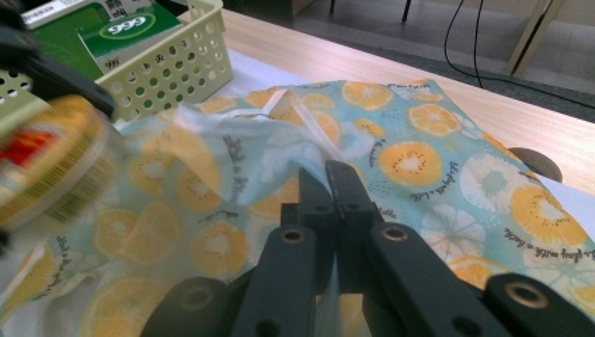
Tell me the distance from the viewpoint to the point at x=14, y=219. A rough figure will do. 11cm
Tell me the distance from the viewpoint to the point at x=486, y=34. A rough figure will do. 145cm
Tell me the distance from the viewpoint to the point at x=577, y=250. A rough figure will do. 17cm
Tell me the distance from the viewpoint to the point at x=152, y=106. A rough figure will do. 29cm
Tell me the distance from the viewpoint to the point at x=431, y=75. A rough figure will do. 35cm
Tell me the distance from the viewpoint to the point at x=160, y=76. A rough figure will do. 28cm
